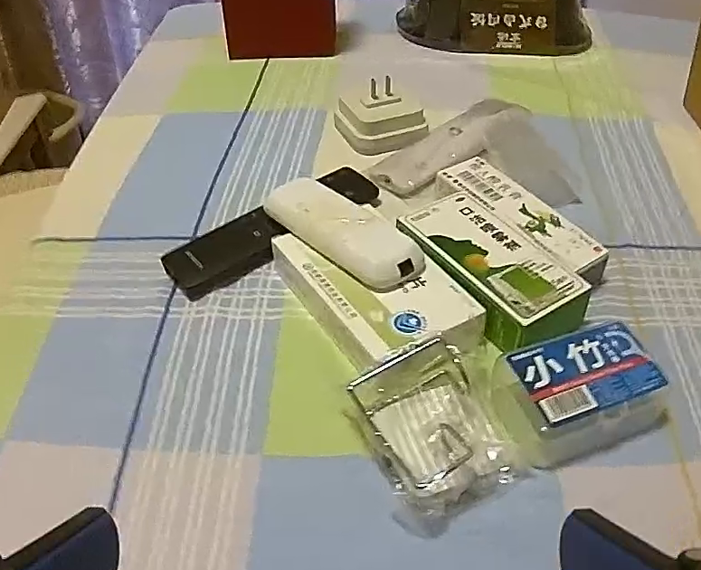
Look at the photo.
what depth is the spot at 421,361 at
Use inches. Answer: Approximately 13.1 inches
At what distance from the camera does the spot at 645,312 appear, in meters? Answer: Approximately 0.387 meters
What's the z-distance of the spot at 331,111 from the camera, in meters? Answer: Approximately 0.565 meters
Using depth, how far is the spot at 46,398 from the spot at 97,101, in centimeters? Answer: Approximately 158.2 centimeters
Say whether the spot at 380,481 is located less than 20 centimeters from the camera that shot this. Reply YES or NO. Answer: NO
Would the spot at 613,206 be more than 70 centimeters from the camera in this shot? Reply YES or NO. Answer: NO
